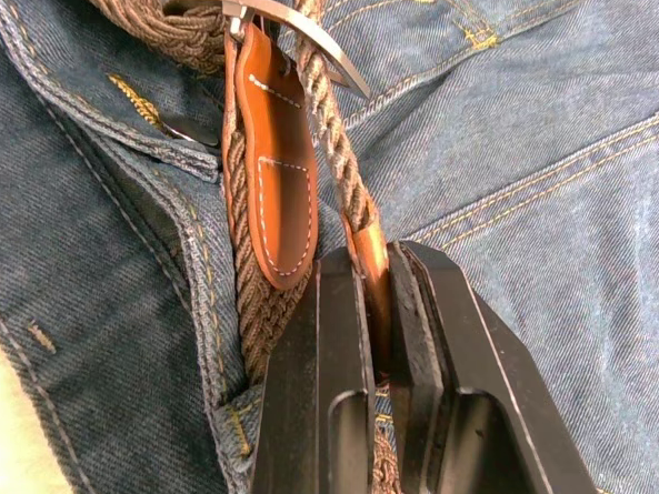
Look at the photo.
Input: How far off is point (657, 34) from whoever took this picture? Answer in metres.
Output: approximately 0.200 m
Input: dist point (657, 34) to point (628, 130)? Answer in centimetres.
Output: approximately 5.8 cm
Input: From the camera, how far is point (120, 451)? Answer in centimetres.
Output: approximately 9.5 cm
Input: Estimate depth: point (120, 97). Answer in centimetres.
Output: approximately 10.6 cm
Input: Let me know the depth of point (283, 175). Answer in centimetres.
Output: approximately 10.3 cm
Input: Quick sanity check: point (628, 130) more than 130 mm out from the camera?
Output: yes
